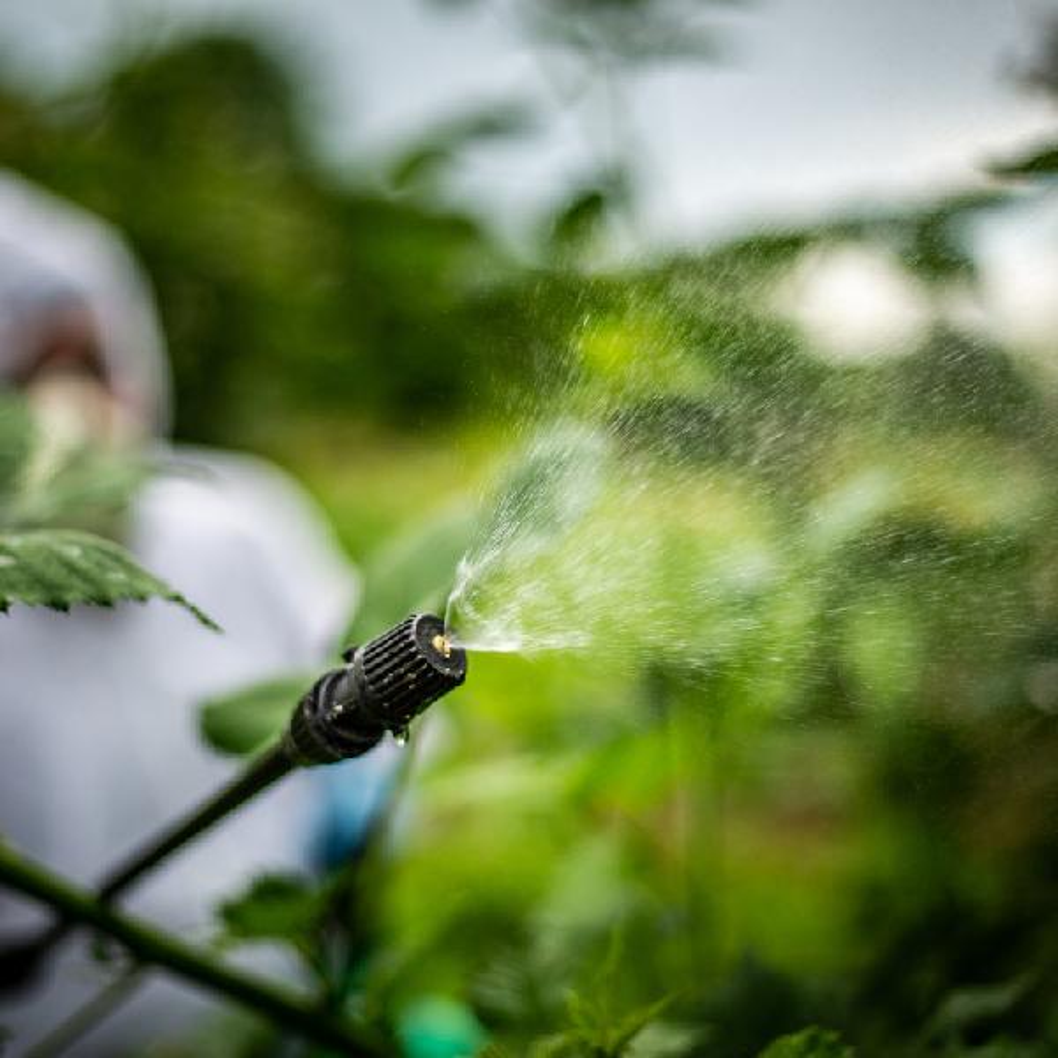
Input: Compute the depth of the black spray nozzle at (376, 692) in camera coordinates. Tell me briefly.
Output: From the viewpoint of this photo, the black spray nozzle at (376, 692) is 42 centimetres away.
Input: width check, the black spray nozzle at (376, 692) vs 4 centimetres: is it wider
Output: Nope
